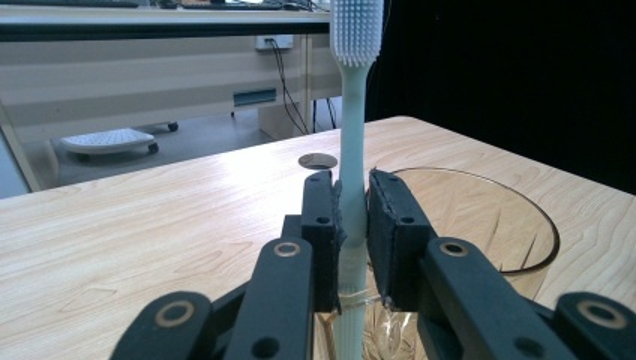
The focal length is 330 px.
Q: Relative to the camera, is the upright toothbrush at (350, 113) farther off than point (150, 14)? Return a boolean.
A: false
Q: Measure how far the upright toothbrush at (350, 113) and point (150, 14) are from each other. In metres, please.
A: Roughly 1.202 metres.
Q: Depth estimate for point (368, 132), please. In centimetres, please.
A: The depth is 50.1 centimetres.
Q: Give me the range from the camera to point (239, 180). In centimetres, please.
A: Point (239, 180) sits about 36.1 centimetres away.
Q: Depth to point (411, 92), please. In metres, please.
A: Roughly 1.466 metres.
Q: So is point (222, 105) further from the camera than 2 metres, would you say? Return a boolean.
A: false
